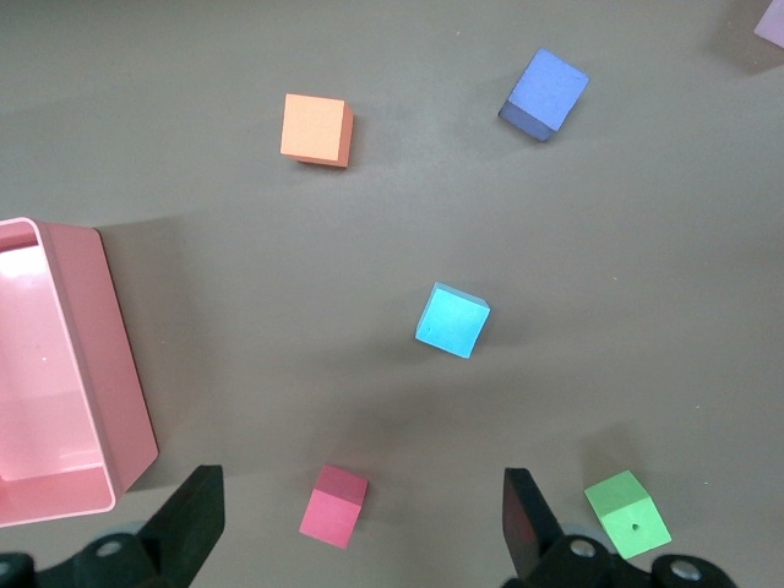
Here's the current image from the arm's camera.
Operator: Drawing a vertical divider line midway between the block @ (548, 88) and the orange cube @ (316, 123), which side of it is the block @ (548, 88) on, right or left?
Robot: right
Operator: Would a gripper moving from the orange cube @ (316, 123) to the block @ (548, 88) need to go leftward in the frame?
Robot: no
